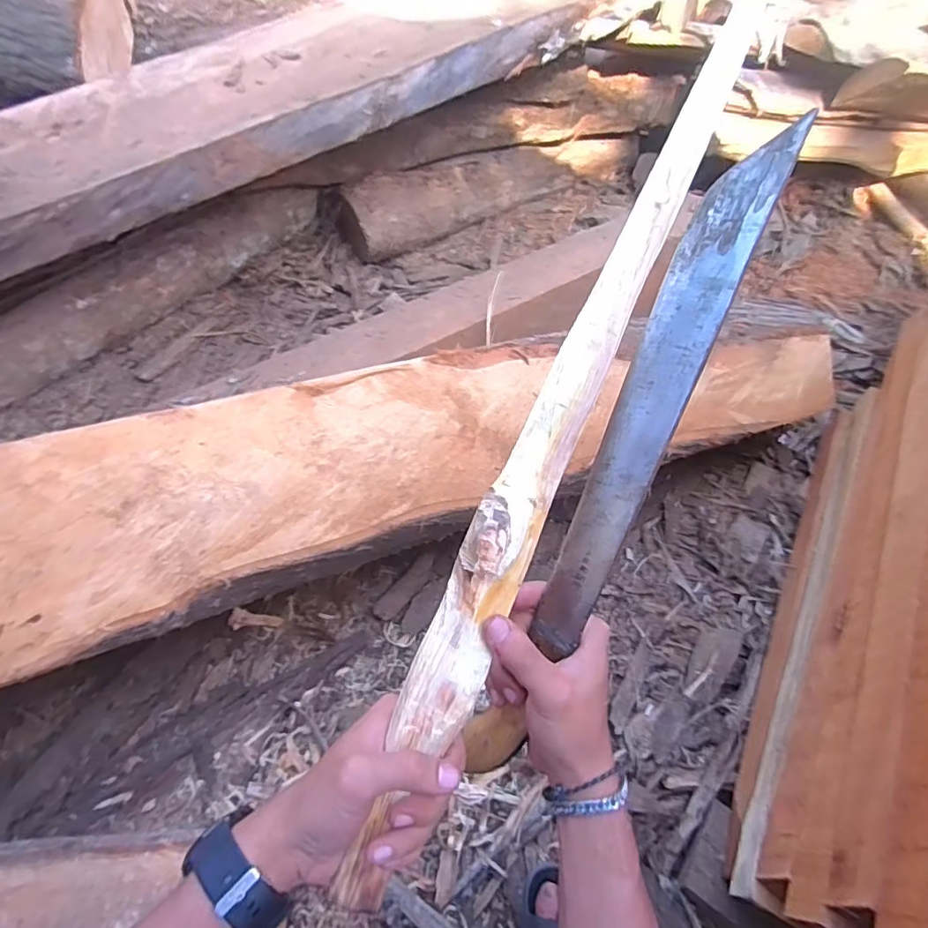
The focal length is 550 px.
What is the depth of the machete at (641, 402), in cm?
33.1
